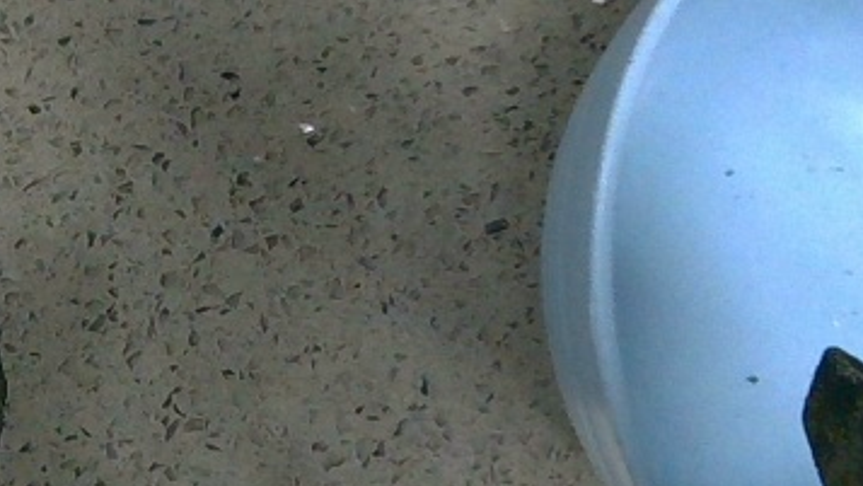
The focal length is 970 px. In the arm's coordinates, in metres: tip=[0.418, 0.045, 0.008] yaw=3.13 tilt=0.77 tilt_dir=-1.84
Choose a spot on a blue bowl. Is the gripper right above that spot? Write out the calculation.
Blue bowl: at (820, 153)
Where the gripper would land: (260, 393)
Offset right in the picture ≈ 0.111 m
Offset up in the picture ≈ 0.050 m
Picture right, in the arm's axes = (cos(yaw), sin(yaw)) = (cos(3.13), sin(3.13)) = (-1.000, 0.012)
Picture up, in the arm's axes = (-sin(yaw), cos(yaw)) = (-0.012, -1.000)
Move = offset right × picture right + offset up × picture up = 0.111 × (-1.000, 0.012) + 0.050 × (-0.012, -1.000) = (-0.112, -0.049) m
Goal = tip + move = (0.418, 0.045) + (-0.112, -0.049) = (0.306, -0.004) m
Distance to move = √((-0.112)² + (-0.049)²) = 0.122 m
Lined up (within 0.02 m)? 0.122 ≥ 0.02, so no
